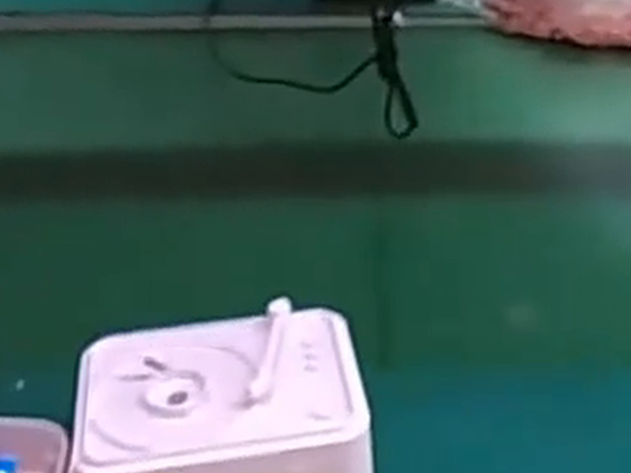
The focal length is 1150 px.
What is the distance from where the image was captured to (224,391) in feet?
1.712

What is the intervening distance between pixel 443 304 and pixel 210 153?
30.3 cm

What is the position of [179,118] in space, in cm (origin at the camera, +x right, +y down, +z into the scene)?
(-11.2, -9.8, 94.8)

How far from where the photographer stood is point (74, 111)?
93.0 centimetres

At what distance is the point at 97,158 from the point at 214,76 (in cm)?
11.8

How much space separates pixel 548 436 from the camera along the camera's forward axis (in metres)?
0.621

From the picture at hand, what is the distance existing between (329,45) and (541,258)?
304 mm

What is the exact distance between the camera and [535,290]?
2.427ft

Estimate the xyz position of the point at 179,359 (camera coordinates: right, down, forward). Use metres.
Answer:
(-0.062, 0.056, 0.536)

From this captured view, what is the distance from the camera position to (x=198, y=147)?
0.949 meters

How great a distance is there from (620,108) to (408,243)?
25.6cm

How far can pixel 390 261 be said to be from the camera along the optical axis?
0.788m

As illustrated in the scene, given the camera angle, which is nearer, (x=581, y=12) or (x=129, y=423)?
(x=129, y=423)

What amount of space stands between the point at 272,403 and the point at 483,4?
0.542 meters

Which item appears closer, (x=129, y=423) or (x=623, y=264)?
(x=129, y=423)

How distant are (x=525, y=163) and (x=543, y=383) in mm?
349

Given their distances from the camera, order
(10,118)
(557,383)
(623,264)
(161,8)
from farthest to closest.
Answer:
1. (161,8)
2. (10,118)
3. (623,264)
4. (557,383)

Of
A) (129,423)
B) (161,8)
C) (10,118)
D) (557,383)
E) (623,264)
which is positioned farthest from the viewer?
(161,8)

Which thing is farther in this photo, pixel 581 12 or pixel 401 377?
pixel 581 12

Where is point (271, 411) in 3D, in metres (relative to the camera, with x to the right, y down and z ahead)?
(-0.019, 0.076, 0.512)

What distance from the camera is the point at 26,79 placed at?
0.930m

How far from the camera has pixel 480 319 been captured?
0.705 m

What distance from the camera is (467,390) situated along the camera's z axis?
2.123 feet
